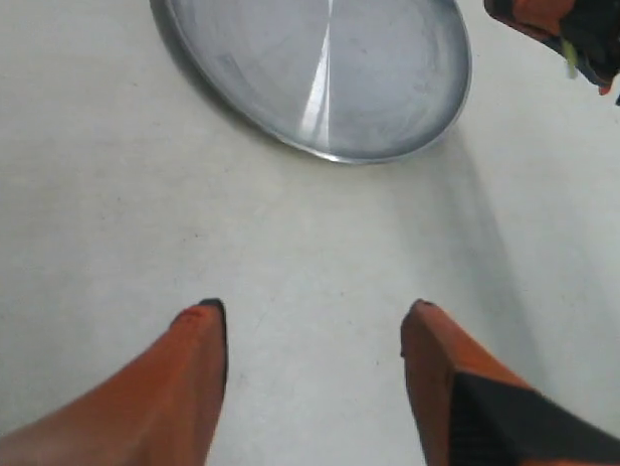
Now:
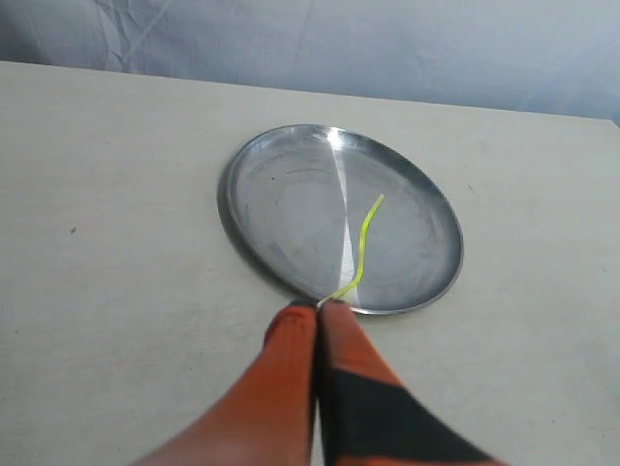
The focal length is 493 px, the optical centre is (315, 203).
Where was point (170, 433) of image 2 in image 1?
[74, 297]
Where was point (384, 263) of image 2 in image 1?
[369, 94]
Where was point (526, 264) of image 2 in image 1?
[535, 107]
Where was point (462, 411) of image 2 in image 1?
[431, 277]
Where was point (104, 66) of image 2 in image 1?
out of view
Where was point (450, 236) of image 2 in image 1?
[456, 64]
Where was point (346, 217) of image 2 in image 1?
[328, 25]
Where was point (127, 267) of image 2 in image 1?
[10, 69]
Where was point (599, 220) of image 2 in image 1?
out of view
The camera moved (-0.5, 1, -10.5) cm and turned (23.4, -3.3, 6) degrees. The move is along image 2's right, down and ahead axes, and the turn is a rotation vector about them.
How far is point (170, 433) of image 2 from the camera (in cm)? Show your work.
Match in image 1: (74, 297)
Lens distortion: small
With the camera's turn undone = (74, 297) rotated by (-23.4, 3.3, -6) degrees = (90, 561)
Shift in y = 561 - 433 = 128 px
Pixels from centre = 561 - 203 = 358 px
Depth = (focal length * move down - pixels from centre * move ahead) / shift = (493 * 1 - 358 * (-10.5)) / 128 = (493 - (-3759)) / 128 = 4252 / 128 = 33.2 cm
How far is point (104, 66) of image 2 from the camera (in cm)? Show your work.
Match in image 1: out of view, so can't triangulate
Depth ~ 68.9 cm
